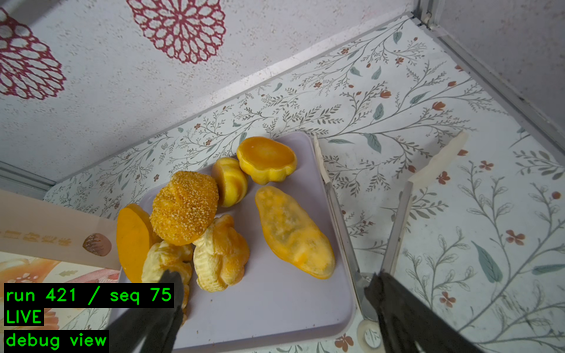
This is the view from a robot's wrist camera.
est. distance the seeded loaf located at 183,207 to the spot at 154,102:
16.5 in
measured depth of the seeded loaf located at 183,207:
9.1 in
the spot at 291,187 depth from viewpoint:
12.1 in
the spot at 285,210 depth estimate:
9.8 in
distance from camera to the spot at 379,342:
7.7 in
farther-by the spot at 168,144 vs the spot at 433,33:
4.0 in
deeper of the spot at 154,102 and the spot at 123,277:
The spot at 154,102
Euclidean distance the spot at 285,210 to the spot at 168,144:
15.7 in
